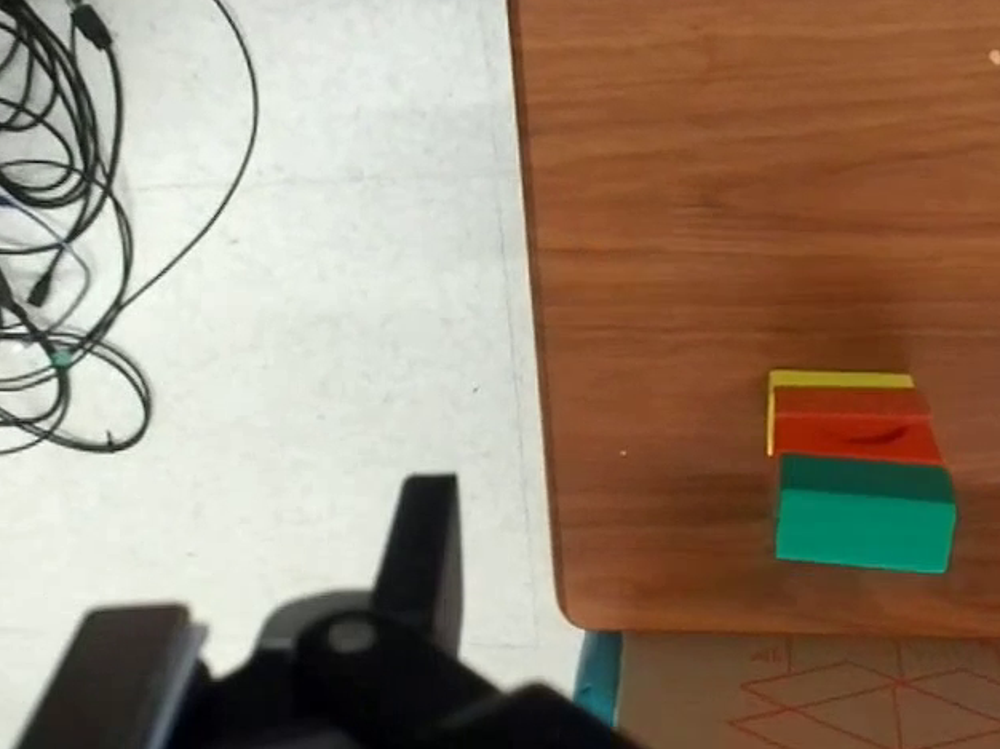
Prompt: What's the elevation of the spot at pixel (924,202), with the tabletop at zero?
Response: 0.0 cm

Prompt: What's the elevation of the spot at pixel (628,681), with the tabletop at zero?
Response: 2.4 cm

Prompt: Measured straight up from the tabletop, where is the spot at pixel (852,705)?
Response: 3.7 cm

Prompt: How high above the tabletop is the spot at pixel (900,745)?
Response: 6.0 cm

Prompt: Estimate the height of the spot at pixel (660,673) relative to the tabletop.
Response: 1.9 cm

